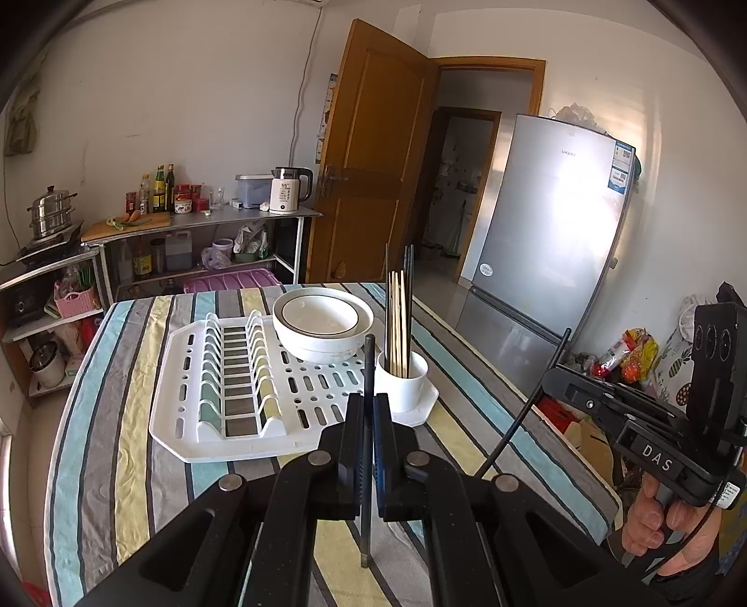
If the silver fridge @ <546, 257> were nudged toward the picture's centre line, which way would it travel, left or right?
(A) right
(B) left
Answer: B
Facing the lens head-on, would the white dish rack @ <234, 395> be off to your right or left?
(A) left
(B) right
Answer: B
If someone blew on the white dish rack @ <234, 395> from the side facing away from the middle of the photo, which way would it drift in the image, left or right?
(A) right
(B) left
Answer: A
